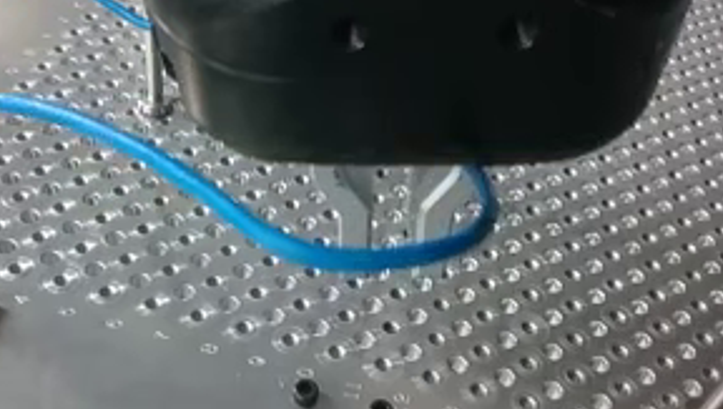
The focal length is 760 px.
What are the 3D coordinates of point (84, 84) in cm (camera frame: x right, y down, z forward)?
(-15.4, -6.7, 42.1)

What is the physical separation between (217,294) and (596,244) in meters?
0.19

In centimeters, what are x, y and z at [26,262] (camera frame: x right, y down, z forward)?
(-14.4, 2.5, 32.4)

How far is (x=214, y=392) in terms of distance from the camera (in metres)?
0.29

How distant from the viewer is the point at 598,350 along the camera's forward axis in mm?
340

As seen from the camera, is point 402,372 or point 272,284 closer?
point 402,372

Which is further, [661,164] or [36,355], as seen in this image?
[661,164]

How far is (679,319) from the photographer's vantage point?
36.6 centimetres

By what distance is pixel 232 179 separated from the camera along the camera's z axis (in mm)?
383

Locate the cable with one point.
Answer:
(171, 171)

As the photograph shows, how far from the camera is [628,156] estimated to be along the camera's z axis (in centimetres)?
45.2

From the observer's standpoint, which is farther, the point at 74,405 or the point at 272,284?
the point at 272,284

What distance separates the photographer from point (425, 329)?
1.094 feet

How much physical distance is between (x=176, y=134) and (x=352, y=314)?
0.15 meters

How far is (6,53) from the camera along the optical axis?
43.0 centimetres

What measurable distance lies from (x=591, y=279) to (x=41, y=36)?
338mm

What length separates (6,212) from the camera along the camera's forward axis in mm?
342

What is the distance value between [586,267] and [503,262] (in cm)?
4.2
